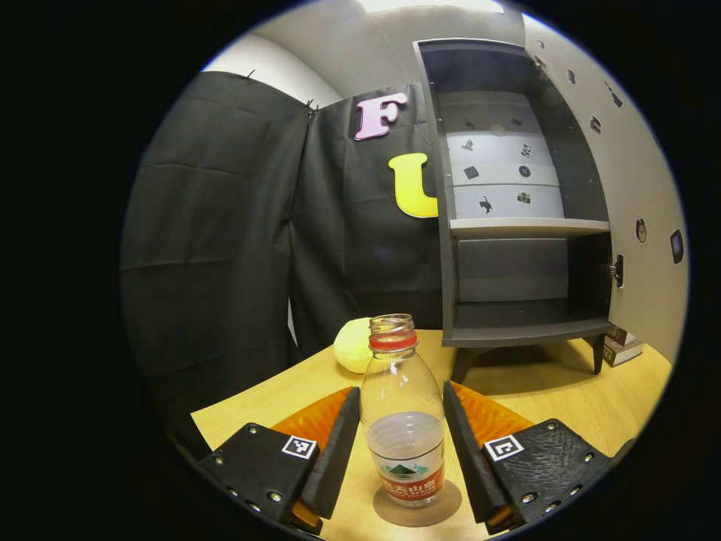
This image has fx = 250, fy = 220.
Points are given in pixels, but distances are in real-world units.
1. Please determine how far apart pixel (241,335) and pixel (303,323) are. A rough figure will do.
roughly 328mm
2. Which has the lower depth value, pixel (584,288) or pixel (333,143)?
Closer: pixel (584,288)
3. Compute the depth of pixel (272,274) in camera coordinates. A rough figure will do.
Approximately 1046mm.
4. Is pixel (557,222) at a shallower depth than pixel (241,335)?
yep
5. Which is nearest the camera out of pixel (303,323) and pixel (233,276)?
That would be pixel (233,276).
